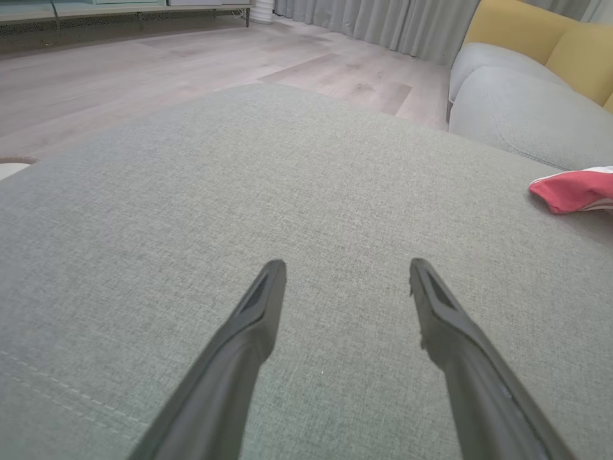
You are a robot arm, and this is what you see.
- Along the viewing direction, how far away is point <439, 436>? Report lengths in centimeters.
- 13.2 cm
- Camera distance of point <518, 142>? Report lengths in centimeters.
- 57.0 cm
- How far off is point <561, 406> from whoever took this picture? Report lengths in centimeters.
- 13.9 cm
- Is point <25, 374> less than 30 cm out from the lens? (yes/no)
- Yes
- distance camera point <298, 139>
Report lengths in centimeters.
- 31.4 cm
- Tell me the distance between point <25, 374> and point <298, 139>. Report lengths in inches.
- 10.1 in
